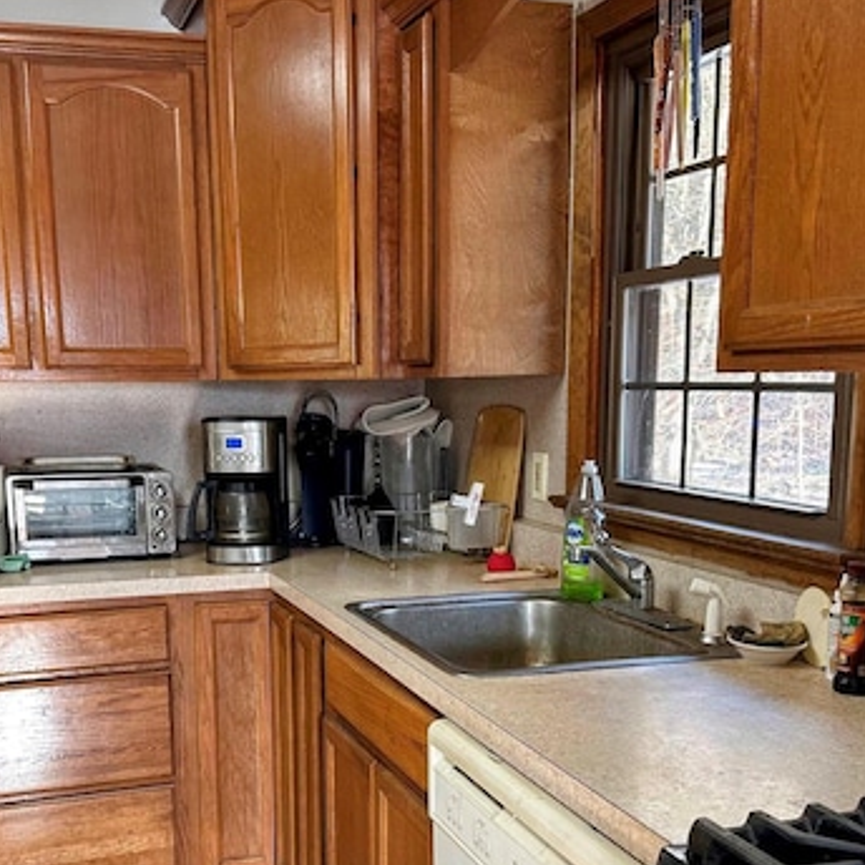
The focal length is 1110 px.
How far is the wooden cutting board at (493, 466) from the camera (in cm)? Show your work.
Opposite edges: (501, 403), (488, 546)
Actual size ≈ 35.9 cm
Size in the image = √((501 − 488)² + (546 − 403)²) = 144 px
Depth = focal length × actual size / size in the image = 1110 × 35.9 / 144 = 276.7 cm
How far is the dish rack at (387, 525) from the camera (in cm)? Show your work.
Opposite edges: (332, 521), (446, 542)
Actual size ≈ 29.9 cm
Size in the image = √((446 − 332)² + (542 − 521)²) = 116 px
Depth = focal length × actual size / size in the image = 1110 × 29.9 / 116 = 286.1 cm
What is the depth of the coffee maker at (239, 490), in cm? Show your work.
Opposite edges: (239, 415), (239, 565)
Actual size ≈ 37.7 cm
Size in the image = 565 − 415 = 150 px
Depth = focal length × actual size / size in the image = 1110 × 37.7 / 150 = 279.0 cm
